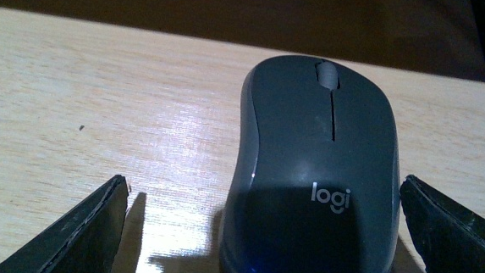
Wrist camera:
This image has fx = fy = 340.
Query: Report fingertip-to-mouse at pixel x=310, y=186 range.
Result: About 0.015 metres from the mouse at pixel x=310, y=186.
